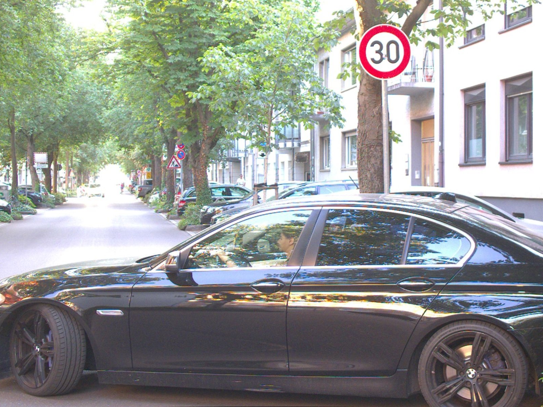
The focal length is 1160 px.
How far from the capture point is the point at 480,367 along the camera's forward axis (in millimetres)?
7252

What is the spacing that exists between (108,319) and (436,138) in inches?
1096

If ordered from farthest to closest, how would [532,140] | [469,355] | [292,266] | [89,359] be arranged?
[532,140] → [292,266] → [89,359] → [469,355]

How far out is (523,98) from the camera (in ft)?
87.3

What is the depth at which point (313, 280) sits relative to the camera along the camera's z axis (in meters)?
7.60

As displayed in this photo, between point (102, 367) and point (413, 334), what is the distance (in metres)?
2.42

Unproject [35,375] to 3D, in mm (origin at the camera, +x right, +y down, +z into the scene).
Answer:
(-1690, 1227, 8304)

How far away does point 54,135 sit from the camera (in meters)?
77.6

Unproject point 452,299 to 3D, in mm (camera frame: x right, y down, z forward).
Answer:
(1129, 595, 7279)

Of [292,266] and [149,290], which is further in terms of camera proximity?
[292,266]

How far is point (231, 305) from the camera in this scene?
7625 millimetres

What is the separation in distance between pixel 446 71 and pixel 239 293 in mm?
25376

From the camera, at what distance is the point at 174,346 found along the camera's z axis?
778 centimetres

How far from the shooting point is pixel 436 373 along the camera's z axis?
286 inches

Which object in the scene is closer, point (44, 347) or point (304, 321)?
point (304, 321)

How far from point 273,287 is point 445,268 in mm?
1754

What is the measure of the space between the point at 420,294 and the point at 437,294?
0.34 ft

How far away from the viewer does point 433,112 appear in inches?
1340

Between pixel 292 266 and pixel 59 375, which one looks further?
pixel 292 266

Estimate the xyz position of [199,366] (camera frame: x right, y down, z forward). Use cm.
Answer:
(-48, 108, 775)

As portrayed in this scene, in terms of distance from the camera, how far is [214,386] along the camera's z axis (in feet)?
25.4

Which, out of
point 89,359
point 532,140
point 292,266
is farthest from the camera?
point 532,140

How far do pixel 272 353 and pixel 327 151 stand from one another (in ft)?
146
